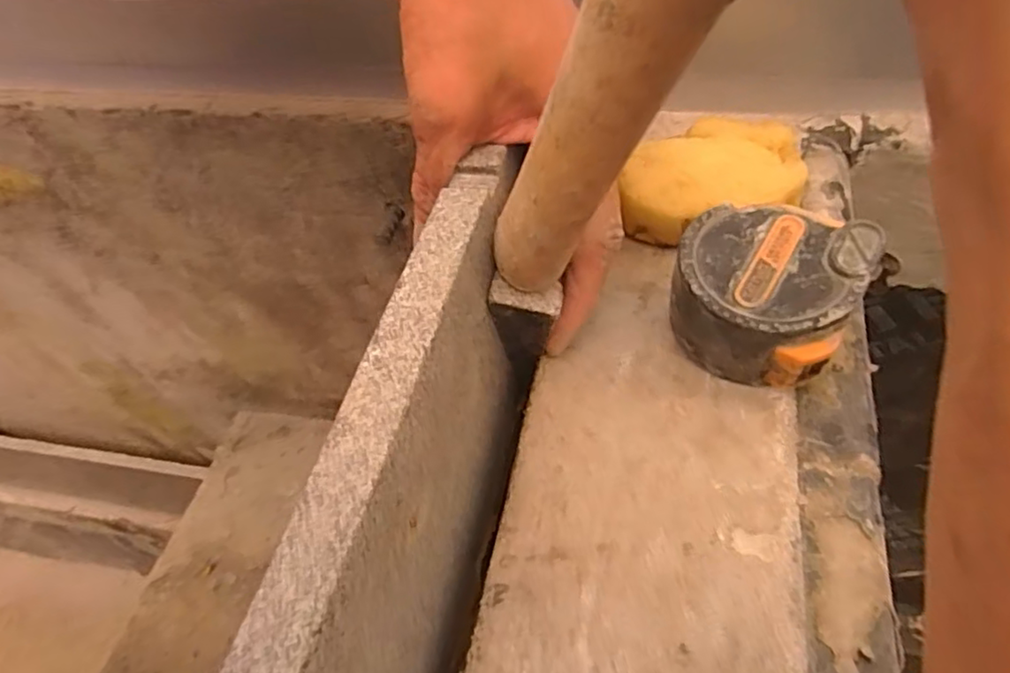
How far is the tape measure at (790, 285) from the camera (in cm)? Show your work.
Endpoints: (672, 274), (878, 274)
Physical size ~ 8.1 cm
Size in pixels = 878 - 672 = 206 px
Focal length ~ 630 px
Depth = focal length * physical size / size in pixels = 630 * 8.1 / 206 = 24.8 cm
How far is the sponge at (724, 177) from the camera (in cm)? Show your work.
Endpoints: (621, 204), (799, 144)
Physical size ~ 9.0 cm
Size in pixels = sqrt((799 - 621)**2 + (204 - 144)**2) = 188 px
Depth = focal length * physical size / size in pixels = 630 * 9.0 / 188 = 30.2 cm
